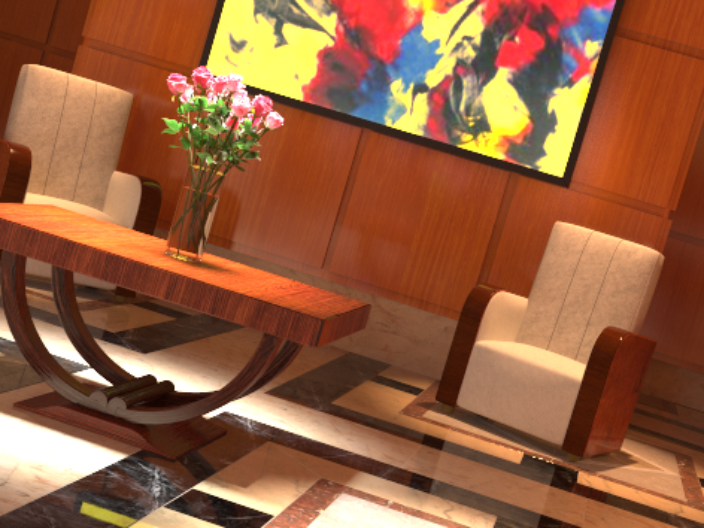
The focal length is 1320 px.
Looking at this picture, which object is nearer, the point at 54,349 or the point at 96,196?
the point at 54,349

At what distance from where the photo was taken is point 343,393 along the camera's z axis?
5.67 m

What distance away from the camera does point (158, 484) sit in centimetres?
361

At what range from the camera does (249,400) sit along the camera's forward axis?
499 cm

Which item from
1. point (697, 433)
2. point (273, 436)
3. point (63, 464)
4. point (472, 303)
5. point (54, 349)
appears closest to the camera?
point (63, 464)

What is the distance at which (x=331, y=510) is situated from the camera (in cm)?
382

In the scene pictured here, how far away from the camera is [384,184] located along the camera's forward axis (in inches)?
266

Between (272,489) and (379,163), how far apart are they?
3.15 metres

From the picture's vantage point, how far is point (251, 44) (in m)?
6.81

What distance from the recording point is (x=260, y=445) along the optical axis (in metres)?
4.35

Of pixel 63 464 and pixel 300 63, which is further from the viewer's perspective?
pixel 300 63

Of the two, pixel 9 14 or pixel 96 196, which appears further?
pixel 9 14

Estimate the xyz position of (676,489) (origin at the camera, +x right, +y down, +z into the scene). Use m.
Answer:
(1.40, 0.98, 5.63)

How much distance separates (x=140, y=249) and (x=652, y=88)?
3.32 meters

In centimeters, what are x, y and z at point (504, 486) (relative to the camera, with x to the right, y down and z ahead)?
(55, 81, 475)

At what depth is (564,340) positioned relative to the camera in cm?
601

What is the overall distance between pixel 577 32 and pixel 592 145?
22.3 inches

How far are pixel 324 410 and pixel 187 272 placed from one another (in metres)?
1.48

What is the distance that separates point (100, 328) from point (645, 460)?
8.44 ft

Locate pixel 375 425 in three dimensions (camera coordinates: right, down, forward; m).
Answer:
(0.09, 0.63, 5.18)

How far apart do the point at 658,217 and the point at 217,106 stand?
10.3ft

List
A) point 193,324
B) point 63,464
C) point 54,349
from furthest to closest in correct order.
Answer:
point 193,324 → point 54,349 → point 63,464

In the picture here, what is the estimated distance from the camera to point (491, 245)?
6.68 meters
